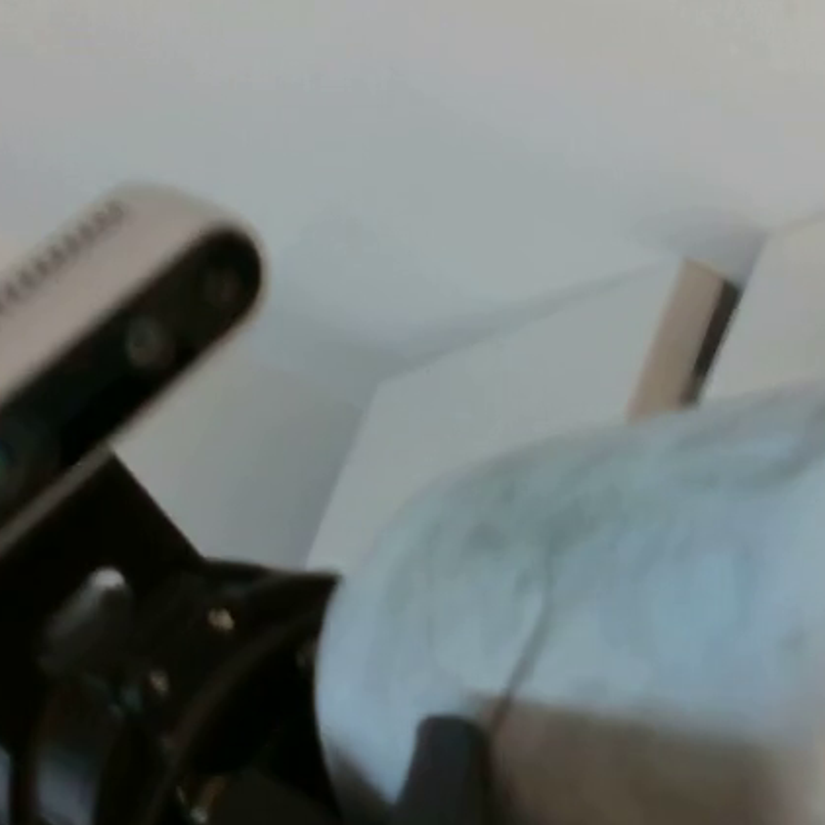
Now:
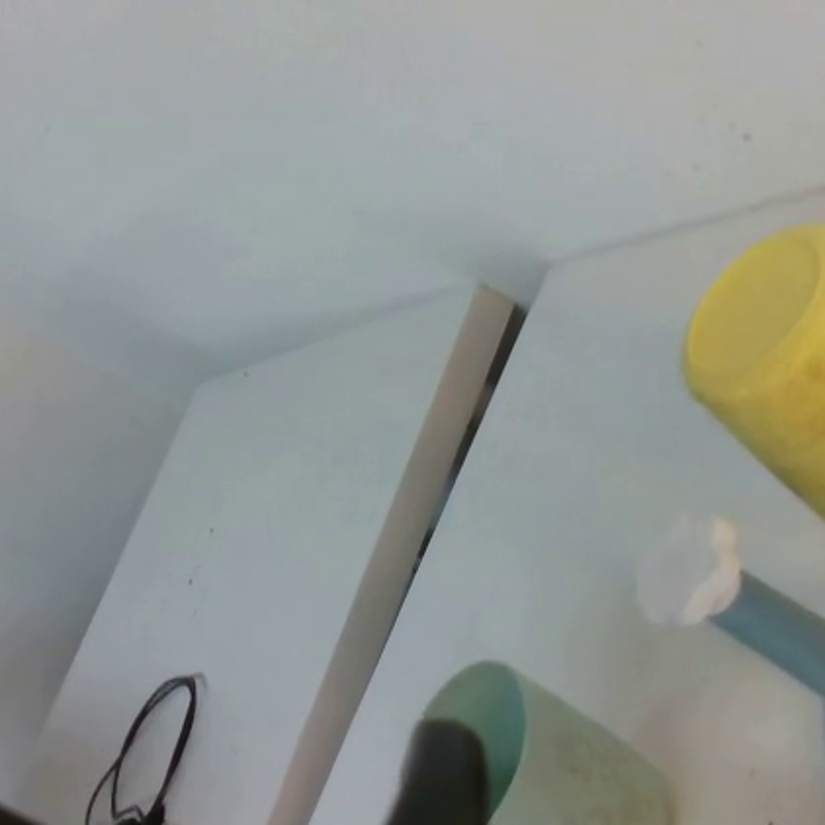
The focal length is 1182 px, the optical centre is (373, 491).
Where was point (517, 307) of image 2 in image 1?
[726, 282]
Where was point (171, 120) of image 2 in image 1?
[353, 110]
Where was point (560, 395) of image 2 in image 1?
[790, 376]
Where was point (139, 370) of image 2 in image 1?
[323, 369]
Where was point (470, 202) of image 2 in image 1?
[678, 169]
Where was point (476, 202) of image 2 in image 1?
[684, 169]
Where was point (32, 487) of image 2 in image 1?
[223, 490]
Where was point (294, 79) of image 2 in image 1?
[483, 53]
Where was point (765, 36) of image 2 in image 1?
out of view
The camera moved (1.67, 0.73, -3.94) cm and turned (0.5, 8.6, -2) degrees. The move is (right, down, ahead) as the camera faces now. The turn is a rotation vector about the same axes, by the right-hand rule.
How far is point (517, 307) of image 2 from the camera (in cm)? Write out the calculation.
Match in image 1: (726, 282)
Lens distortion: small
With the camera's turn undone = (726, 282) rotated by (-0.5, -8.6, 2) degrees = (546, 308)
Parallax in x = 546 - 517 = 29 px
Pixels from centre = 546 - 373 = 173 px
Depth = (focal length * move right - pixels from centre * move ahead) / parallax = (1182 * 1.67 - 173 * (-3.94)) / 29 = (1973.94 - (-681.62)) / 29 = 2655.56 / 29 = 91.6 cm
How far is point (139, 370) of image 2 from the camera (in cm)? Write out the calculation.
Match in image 1: (323, 369)
Lens distortion: small
With the camera's turn undone = (323, 369) rotated by (-0.5, -8.6, 2) degrees = (147, 373)
Parallax in x = 147 - 139 = 8 px, too small to triangulate
Depth by eye ≈ 156.1 cm
